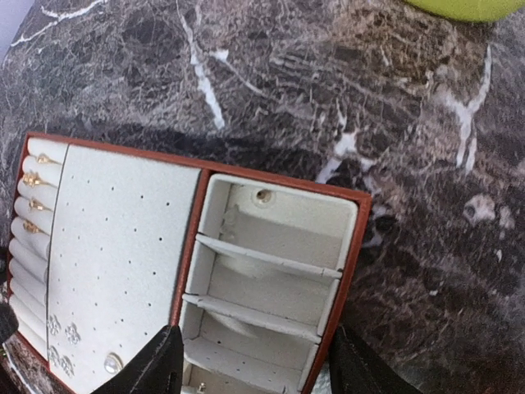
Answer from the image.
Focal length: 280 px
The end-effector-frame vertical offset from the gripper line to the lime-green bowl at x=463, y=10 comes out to 125mm up.
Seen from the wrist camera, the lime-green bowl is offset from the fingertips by 88mm to the right.
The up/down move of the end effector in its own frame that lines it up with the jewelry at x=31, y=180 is 36mm up.
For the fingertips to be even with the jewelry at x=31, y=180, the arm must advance 71mm.
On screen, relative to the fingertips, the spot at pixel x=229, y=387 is lower.
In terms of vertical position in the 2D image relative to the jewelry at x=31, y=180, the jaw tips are further down.
